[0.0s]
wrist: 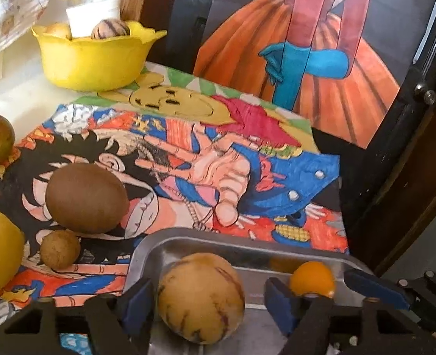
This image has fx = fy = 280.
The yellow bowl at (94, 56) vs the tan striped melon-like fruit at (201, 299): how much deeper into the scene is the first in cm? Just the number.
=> 20.0
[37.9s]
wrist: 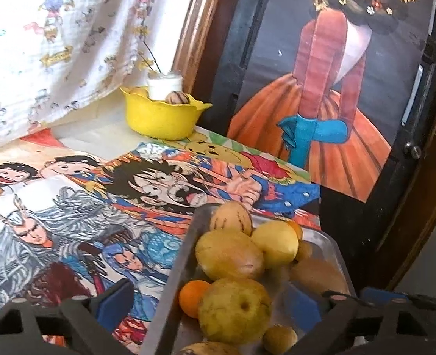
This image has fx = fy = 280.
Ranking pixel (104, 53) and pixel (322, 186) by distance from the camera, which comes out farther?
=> pixel (322, 186)
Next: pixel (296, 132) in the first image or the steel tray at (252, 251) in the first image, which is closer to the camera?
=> steel tray at (252, 251) in the first image
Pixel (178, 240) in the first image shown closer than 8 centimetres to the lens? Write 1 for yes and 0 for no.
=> 0
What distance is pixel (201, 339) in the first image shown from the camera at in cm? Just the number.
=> 13.2
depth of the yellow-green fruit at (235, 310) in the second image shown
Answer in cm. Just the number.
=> 15.8
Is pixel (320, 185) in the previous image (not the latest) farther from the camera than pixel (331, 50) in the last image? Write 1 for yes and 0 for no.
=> 0
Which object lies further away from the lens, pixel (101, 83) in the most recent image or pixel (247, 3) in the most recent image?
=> pixel (247, 3) in the most recent image
